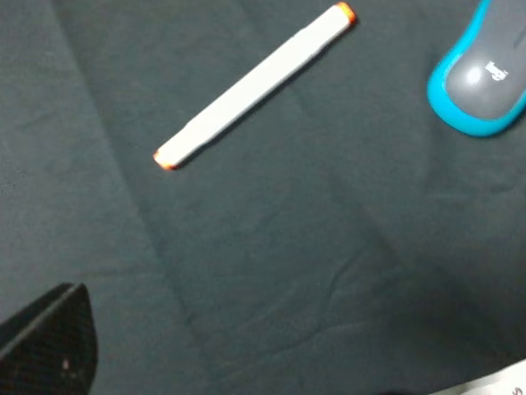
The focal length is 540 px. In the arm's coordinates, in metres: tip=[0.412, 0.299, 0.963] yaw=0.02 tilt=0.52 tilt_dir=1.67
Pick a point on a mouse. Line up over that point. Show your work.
Mouse: at (513, 43)
Going straight down, the gripper lands at: (310, 271)
Gap right in the picture ≈ 0.119 m
Gap up in the picture ≈ 0.129 m
Picture right, in the arm's axes = (cos(yaw), sin(yaw)) = (cos(0.02), sin(0.02)) = (1.000, 0.020)
Picture up, in the arm's axes = (-sin(yaw), cos(yaw)) = (-0.020, 1.000)
Move = gap right × picture right + gap up × picture up = 0.119 × (1.000, 0.020) + 0.129 × (-0.020, 1.000) = (0.116, 0.131) m
Target = tip + move = (0.412, 0.299) + (0.116, 0.131) = (0.528, 0.430) m
Distance to move = √(0.116² + 0.131²) = 0.175 m
Lined up before moving (within 0.02 m)? 0.175 ≥ 0.02, so no
